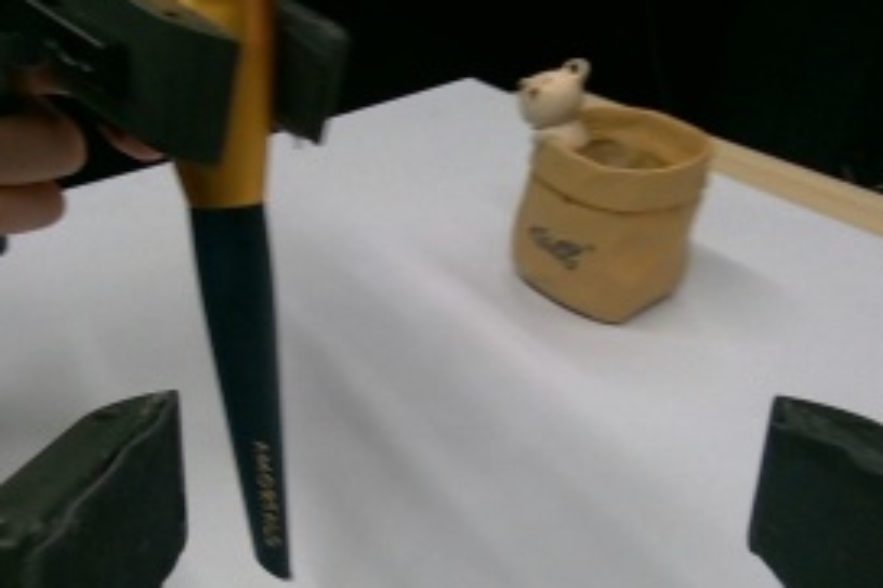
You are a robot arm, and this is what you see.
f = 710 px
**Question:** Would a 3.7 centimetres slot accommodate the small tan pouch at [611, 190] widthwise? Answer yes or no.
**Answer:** no

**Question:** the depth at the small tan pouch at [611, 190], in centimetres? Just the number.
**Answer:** 29.0

